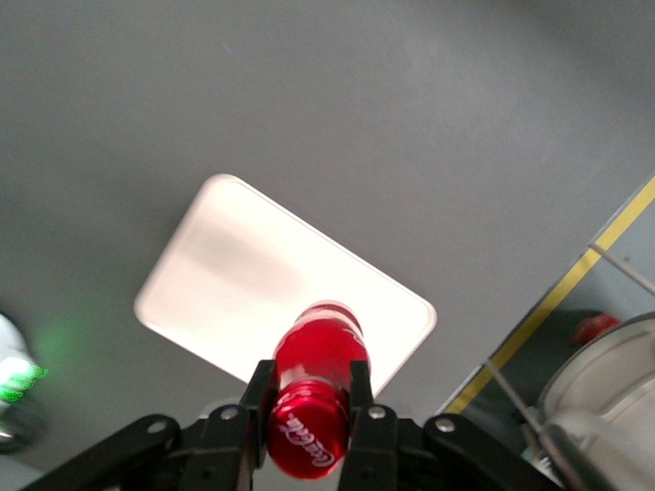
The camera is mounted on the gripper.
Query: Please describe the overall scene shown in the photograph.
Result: A black gripper holds a red bottle with white lettering above a pale rectangular object with rounded corners, which rests on a grey surface. A yellow stripe runs diagonally on the right, near a partly visible pale round object. A green glow appears on a white object at the left edge.
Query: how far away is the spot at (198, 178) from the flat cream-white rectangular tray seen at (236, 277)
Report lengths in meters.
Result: 0.145
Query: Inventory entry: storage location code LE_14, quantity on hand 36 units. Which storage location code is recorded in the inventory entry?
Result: The recorded storage location code is LE_14.
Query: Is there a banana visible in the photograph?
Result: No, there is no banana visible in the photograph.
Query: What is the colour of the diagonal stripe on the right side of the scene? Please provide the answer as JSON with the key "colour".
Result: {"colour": "yellow"}
